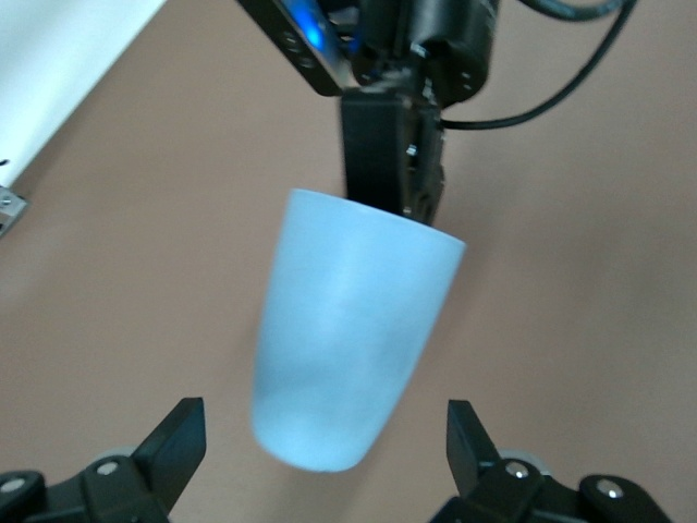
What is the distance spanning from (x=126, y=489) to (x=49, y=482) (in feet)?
1.62

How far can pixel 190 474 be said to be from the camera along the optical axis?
14.0cm

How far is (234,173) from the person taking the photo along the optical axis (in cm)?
53.1

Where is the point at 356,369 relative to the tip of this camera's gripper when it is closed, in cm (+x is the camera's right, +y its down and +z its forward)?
(1.2, -2.2, 0.0)

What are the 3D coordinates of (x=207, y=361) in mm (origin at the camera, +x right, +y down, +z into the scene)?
(-167, 110, 485)

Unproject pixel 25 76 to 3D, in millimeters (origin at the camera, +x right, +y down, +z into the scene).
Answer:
(-414, -240, 532)

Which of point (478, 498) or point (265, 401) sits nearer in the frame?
point (478, 498)

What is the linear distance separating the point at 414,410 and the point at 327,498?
134 millimetres

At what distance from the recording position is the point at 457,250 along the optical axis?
17.5 centimetres

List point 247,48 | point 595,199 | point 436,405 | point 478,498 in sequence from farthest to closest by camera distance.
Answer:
point 247,48 > point 595,199 > point 436,405 > point 478,498

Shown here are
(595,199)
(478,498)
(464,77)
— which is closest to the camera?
(478,498)

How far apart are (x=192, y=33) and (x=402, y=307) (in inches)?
22.75

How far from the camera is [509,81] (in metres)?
0.56

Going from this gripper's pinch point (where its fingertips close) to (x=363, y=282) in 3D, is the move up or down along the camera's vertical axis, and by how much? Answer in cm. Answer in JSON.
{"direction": "up", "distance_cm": 5.6}

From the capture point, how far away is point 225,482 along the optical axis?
46.0cm

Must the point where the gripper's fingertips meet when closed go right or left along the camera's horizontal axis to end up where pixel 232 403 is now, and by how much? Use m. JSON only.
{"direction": "left", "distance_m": 0.125}

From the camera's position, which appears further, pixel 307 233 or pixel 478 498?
pixel 307 233

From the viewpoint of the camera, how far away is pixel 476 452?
0.12 metres

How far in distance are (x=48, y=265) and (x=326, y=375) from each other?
0.50m

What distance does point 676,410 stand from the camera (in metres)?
0.48

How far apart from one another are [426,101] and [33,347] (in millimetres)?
522

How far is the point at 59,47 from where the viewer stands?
21.51 inches

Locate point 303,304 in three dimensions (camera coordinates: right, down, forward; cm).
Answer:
(-1.9, 1.5, 16.4)

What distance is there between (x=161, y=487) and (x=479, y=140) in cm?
53.0

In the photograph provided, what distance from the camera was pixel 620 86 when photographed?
0.56 metres

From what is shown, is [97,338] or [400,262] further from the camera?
[97,338]

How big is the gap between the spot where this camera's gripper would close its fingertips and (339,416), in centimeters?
0.7
